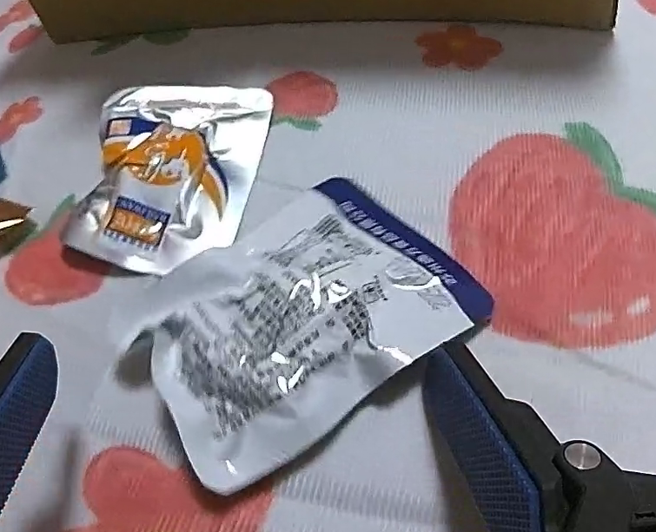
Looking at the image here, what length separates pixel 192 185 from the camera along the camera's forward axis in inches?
6.60

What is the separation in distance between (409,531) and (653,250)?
9.9 cm

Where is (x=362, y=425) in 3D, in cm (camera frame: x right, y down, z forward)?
(0.9, 3.8, 12.3)

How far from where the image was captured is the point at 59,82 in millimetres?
241

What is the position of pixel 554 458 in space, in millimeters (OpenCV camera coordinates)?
(38, 32, 79)

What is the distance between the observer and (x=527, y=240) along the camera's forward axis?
5.65 inches

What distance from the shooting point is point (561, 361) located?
0.122 m

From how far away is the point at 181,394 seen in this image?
0.116m

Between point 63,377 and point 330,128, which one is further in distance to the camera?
point 330,128

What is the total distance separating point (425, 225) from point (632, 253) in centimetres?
6.2

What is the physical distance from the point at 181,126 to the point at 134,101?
0.085 feet

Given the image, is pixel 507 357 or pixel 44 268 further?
pixel 44 268

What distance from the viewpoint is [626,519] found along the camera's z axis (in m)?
0.063

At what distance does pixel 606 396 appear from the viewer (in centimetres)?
11.5

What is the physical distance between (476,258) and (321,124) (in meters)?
0.077

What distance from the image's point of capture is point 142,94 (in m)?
0.192

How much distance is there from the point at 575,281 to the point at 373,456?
6.9 centimetres

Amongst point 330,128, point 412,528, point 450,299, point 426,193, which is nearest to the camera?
point 412,528

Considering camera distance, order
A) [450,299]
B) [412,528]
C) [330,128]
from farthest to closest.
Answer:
[330,128] → [450,299] → [412,528]

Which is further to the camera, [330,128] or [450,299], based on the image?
[330,128]

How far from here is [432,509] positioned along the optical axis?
109 millimetres

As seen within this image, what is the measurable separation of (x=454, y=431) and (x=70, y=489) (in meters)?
0.096

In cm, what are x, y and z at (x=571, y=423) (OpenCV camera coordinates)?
(5.8, 3.8, 11.3)
